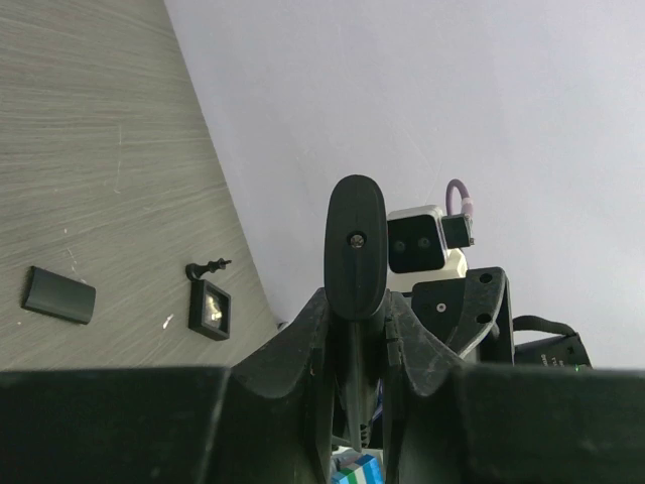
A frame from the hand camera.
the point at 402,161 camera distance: 767 millimetres
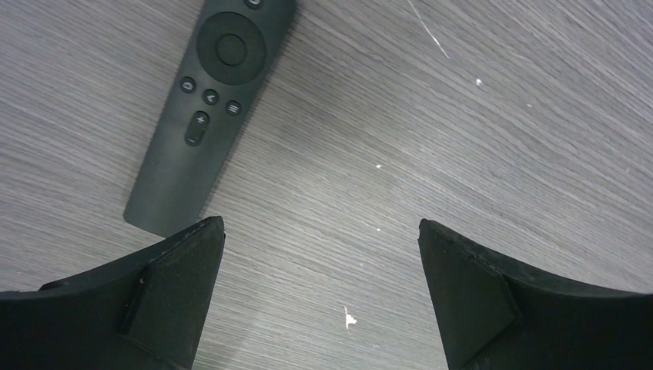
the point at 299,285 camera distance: 237 millimetres
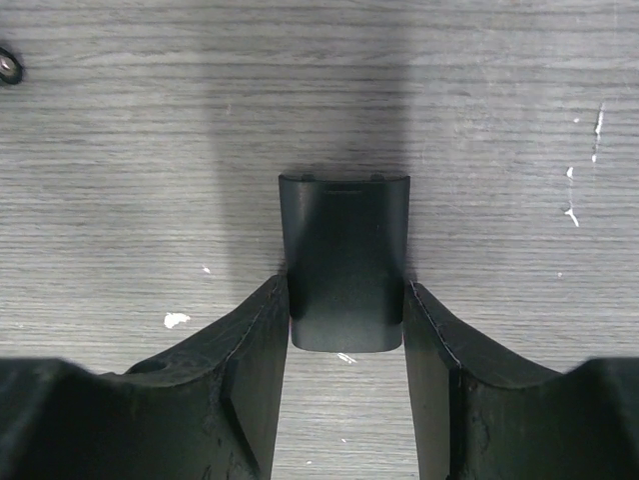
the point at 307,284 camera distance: 138 millimetres
